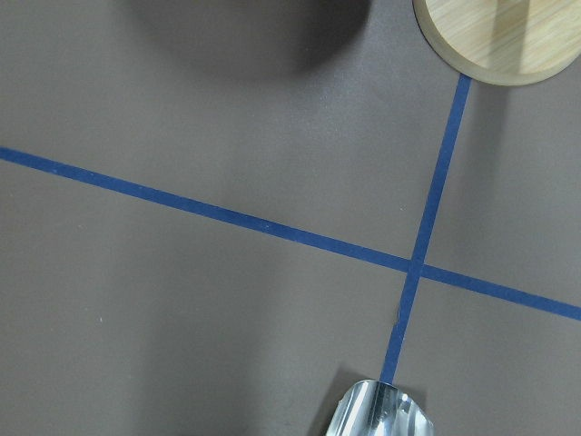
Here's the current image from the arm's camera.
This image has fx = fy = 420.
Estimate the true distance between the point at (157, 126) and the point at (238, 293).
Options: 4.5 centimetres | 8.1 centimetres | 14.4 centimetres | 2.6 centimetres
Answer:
14.4 centimetres
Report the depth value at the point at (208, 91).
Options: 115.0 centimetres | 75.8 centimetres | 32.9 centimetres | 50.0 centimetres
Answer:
32.9 centimetres
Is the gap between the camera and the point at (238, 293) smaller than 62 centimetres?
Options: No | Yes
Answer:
Yes
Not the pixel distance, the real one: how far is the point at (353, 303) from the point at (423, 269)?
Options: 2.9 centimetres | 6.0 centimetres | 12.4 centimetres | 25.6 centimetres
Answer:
6.0 centimetres
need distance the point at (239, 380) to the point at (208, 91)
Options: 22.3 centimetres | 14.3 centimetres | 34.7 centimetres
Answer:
22.3 centimetres
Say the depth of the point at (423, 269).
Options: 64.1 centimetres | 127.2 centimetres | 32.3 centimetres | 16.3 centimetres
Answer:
32.3 centimetres
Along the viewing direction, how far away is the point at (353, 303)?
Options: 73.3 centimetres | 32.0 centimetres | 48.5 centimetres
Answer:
32.0 centimetres
